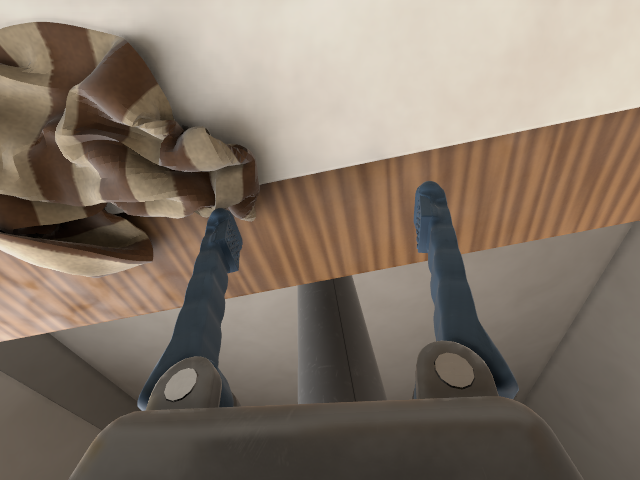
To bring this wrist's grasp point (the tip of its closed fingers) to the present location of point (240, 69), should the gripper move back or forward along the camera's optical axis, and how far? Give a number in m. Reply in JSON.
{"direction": "back", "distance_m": 0.028}

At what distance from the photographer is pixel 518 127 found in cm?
18.0

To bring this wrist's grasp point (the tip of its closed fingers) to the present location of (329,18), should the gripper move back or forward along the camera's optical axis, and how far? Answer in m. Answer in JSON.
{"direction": "back", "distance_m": 0.037}

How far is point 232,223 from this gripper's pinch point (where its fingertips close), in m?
0.063

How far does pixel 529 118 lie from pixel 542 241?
4.681 ft

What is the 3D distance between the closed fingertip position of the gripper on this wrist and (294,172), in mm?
40

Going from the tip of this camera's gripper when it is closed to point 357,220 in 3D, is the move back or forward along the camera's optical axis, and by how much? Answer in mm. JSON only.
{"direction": "forward", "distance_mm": 45}

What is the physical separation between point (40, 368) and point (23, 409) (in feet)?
0.563

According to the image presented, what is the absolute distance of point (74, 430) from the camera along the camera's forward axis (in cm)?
133.5

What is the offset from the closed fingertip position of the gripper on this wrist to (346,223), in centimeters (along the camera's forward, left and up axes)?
(4.6, -2.2, -0.3)

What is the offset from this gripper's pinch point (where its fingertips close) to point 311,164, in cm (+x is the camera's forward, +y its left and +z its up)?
(0.6, 0.8, 3.8)

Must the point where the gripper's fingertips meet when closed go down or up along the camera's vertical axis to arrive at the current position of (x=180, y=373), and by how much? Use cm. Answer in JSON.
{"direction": "down", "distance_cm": 5.8}

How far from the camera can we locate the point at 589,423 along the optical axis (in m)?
1.654

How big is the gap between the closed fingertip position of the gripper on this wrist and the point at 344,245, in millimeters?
67

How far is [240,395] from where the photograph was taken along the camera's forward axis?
1.810 m

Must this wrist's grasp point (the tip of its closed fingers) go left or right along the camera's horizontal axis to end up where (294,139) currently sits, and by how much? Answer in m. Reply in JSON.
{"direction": "left", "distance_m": 0.020}

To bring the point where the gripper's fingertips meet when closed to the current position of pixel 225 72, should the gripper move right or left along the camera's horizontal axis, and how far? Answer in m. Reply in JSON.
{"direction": "left", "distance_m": 0.059}

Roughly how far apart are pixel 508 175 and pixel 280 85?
7.77 inches

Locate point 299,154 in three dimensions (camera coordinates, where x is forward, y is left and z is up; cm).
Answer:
(17.8, 1.5, 6.2)

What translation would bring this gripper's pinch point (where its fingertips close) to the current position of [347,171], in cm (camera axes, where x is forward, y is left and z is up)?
(2.0, -2.0, 3.6)
